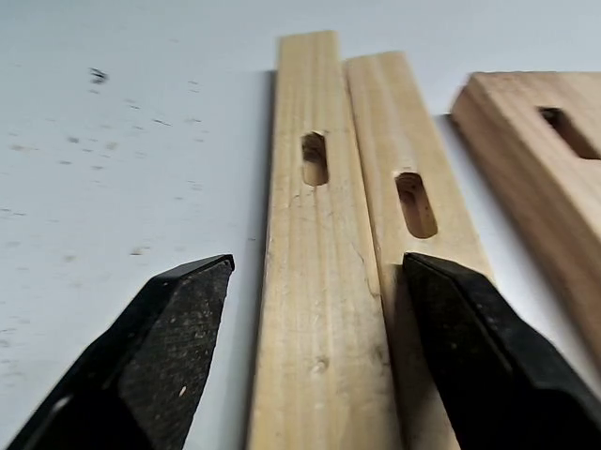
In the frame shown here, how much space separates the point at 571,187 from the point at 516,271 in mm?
36

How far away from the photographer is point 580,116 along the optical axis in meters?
0.126

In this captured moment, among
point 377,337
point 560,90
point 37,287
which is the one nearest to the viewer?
point 377,337

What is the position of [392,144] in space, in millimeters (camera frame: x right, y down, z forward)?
(35, -42, 121)

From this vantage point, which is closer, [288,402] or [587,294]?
[288,402]

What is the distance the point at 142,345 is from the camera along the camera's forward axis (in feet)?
0.177

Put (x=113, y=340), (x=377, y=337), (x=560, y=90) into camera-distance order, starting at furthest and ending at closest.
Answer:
(x=560, y=90), (x=377, y=337), (x=113, y=340)

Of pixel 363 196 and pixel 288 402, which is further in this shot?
pixel 363 196

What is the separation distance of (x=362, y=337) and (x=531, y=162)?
100mm

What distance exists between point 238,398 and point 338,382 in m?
0.031

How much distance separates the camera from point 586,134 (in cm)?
12.0

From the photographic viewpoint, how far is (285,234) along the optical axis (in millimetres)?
100

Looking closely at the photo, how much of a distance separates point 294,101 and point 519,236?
11.8 cm

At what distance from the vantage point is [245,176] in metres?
0.132

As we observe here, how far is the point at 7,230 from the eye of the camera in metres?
0.113

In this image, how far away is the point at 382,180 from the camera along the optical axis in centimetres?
11.2

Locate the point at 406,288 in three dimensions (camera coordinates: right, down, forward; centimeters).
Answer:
(3.0, 1.4, 9.0)

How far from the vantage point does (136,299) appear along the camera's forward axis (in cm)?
6.3

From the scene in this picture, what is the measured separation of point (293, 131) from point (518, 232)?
105mm

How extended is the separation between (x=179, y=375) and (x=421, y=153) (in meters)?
0.115

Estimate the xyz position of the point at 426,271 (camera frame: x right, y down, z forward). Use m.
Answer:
(0.031, 0.008, 0.077)

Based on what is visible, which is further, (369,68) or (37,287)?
(369,68)

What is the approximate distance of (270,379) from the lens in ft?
0.252
